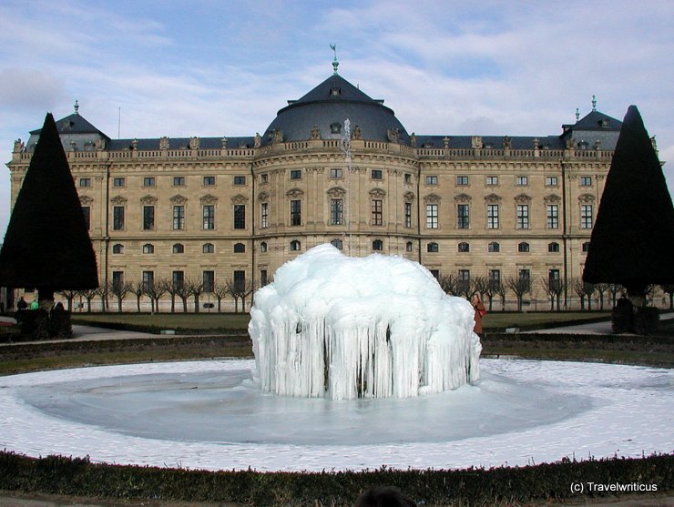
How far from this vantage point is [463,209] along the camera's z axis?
6431cm

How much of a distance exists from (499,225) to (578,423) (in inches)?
2165

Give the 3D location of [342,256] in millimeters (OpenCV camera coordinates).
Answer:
(116, 54, 15242)

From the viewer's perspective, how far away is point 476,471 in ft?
22.0

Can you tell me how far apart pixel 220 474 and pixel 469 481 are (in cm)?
212

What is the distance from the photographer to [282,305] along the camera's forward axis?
13.5 m

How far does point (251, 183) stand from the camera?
208ft

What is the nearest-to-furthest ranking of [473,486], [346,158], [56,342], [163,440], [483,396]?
[473,486], [163,440], [483,396], [56,342], [346,158]

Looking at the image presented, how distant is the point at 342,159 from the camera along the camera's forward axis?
194 feet

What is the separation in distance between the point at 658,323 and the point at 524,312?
25535 mm

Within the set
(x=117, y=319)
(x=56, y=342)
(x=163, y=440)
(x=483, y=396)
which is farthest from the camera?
(x=117, y=319)

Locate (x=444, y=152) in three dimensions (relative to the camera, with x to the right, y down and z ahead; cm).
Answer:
(882, -834, 6394)

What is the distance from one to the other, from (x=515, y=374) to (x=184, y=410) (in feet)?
24.7

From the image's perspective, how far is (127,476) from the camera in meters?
6.76

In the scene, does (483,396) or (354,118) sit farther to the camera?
(354,118)

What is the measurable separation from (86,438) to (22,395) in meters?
4.50

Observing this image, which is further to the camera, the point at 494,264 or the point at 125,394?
the point at 494,264

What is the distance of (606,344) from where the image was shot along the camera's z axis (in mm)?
21031

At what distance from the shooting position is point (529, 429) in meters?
10.2

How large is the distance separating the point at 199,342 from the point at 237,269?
40820 mm

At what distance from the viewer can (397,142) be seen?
201 ft

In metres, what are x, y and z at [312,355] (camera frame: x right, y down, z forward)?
(-0.41, 1.73, 13.13)

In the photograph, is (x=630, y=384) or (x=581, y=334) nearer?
(x=630, y=384)
